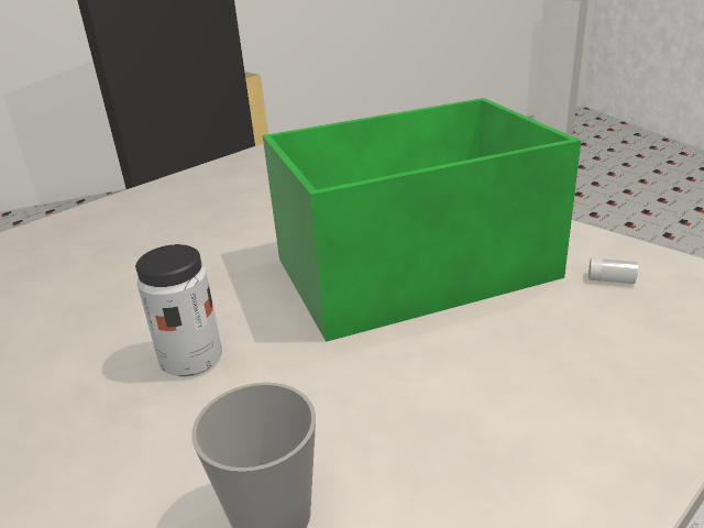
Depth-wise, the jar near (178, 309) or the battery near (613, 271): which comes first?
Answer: the jar
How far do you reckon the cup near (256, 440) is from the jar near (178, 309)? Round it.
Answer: 17 cm
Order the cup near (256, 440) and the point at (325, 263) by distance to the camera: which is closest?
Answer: the cup near (256, 440)
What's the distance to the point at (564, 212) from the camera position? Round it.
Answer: 70 cm
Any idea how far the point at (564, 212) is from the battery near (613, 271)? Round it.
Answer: 9 cm
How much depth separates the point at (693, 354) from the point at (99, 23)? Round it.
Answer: 140 cm
